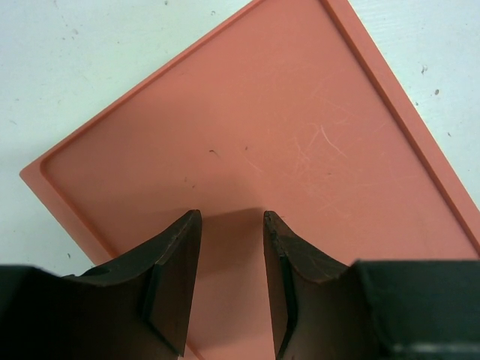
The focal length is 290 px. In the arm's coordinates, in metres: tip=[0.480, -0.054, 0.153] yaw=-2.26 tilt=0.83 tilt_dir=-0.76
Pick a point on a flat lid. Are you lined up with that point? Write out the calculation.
Flat lid: pixel (247, 127)
Where the gripper would land if lowered vertically: (230, 215)
Error right in the picture: about 0.009 m
Error up in the picture: about 0.044 m
Picture right, in the arm's axes = (cos(yaw), sin(yaw)) = (cos(-2.26), sin(-2.26)) = (-0.636, -0.772)
Picture up, in the arm's axes = (-sin(yaw), cos(yaw)) = (0.772, -0.636)
Move = error right * picture right + error up * picture up = 0.009 * (-0.636, -0.772) + 0.044 * (0.772, -0.636) = (0.028, -0.035) m
Goal = tip + move = (0.480, -0.054) + (0.028, -0.035) = (0.508, -0.089) m
Length of the move = sqrt(0.028^2 + (-0.035)^2) = 0.045 m
Lined up (within 0.02 m)? 0.045 >= 0.02, so no
